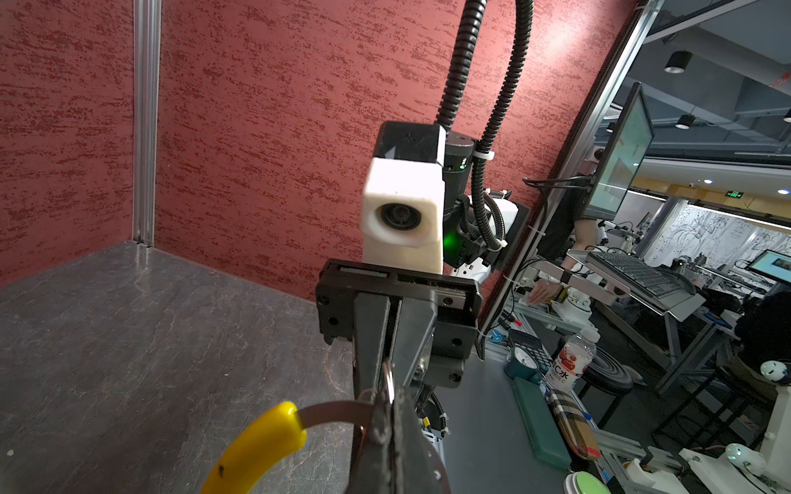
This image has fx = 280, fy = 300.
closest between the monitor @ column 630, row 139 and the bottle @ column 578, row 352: The monitor.
